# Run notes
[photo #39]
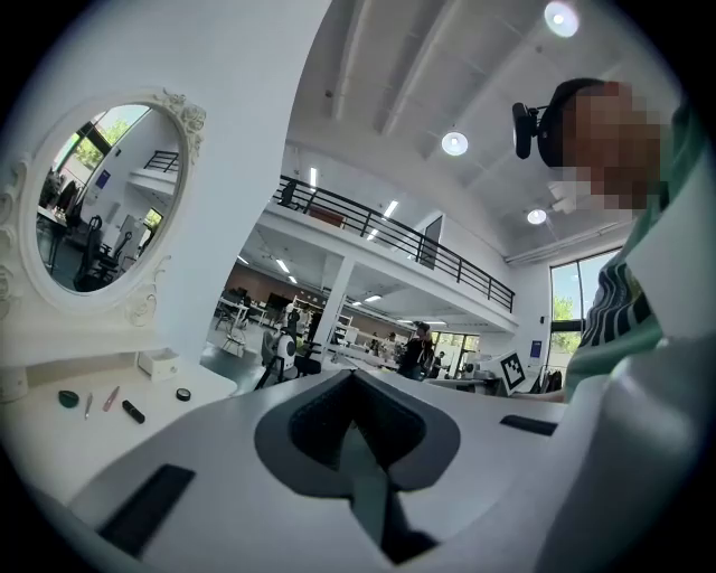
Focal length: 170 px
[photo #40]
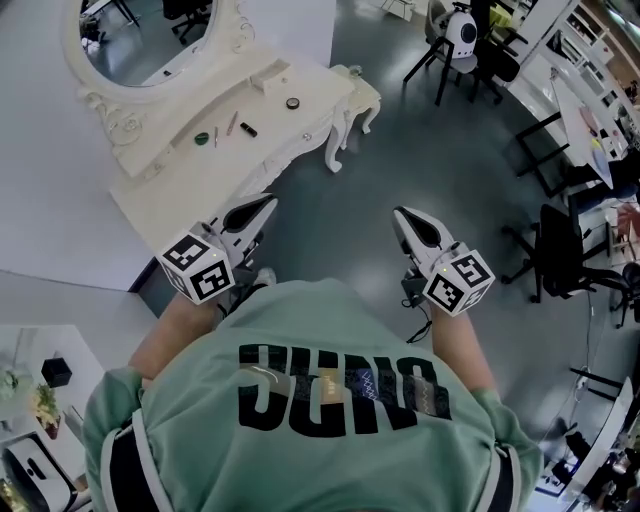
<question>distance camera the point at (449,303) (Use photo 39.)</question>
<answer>11.4 feet</answer>
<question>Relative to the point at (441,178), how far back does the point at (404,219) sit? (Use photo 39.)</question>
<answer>4.5 feet</answer>
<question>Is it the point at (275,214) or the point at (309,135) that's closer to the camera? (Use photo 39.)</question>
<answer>The point at (275,214)</answer>
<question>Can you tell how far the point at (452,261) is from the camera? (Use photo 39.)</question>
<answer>12.1 feet</answer>
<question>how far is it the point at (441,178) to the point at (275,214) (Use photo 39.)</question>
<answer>14.1 feet</answer>
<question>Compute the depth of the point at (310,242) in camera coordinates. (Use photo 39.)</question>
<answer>9.7 feet</answer>
